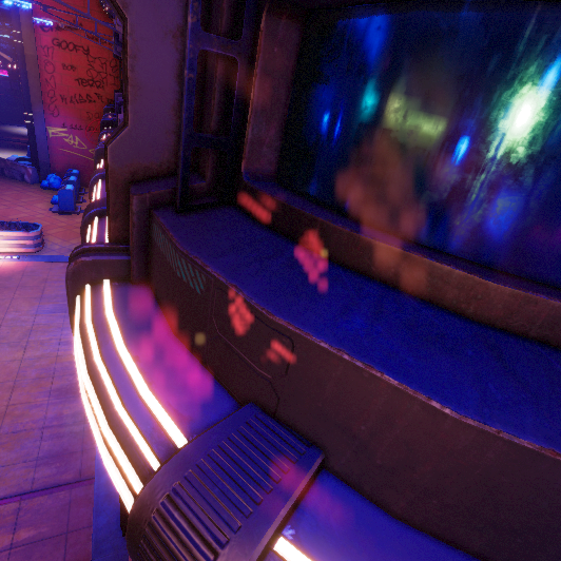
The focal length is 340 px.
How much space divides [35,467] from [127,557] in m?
2.33

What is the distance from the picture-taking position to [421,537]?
4.77 ft

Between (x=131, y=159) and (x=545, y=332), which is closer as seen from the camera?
(x=545, y=332)

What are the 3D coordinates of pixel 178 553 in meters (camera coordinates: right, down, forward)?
(-0.39, 1.04, 1.25)

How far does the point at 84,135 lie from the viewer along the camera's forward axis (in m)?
18.9

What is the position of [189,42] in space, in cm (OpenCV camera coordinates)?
(-54, -139, 200)

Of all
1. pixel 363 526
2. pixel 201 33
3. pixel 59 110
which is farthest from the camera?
pixel 59 110

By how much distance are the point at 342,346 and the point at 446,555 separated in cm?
98

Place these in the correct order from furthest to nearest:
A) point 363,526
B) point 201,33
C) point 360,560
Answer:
point 201,33
point 363,526
point 360,560

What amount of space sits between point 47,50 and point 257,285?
22.0 m

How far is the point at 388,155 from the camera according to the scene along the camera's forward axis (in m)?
1.80

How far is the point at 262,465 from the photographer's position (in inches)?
58.5

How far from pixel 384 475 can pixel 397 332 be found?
623 mm

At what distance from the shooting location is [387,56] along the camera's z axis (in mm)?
1716

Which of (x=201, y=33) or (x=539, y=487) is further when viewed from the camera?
(x=201, y=33)

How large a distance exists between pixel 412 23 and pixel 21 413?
27.9ft

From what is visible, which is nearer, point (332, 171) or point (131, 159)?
point (332, 171)

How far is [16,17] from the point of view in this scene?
17.2 meters

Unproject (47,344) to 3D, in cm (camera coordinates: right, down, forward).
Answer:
(-587, 162, 829)

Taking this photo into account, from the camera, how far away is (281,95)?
2274 mm

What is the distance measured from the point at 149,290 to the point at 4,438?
5900 millimetres

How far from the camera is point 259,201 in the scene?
2238mm

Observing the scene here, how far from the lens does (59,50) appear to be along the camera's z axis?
55.2ft
